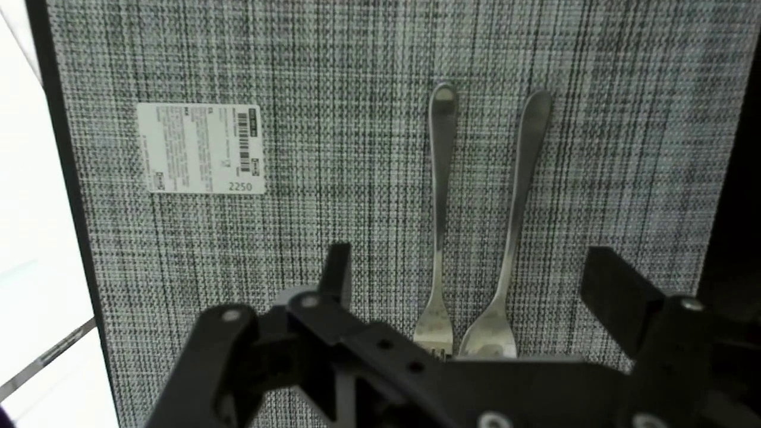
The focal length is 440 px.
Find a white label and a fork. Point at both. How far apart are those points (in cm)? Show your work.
White label: at (201, 148), depth ~ 21.9 cm
Fork: at (440, 178), depth ~ 22.0 cm
Gap in the image plane ~ 12.1 cm
Depth gap = 22.0 - 21.9 = 0.1 cm
Total distance = sqrt(gap in the image plane**2 + depth gap**2) = sqrt(12.1**2 + 0.1**2) = 12.1 cm
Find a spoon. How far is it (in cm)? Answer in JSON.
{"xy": [518, 208], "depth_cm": 22.3}
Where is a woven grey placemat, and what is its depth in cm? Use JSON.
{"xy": [333, 148], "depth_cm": 21.9}
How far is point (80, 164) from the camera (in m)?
0.222
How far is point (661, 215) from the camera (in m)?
0.226
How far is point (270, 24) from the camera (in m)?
0.203
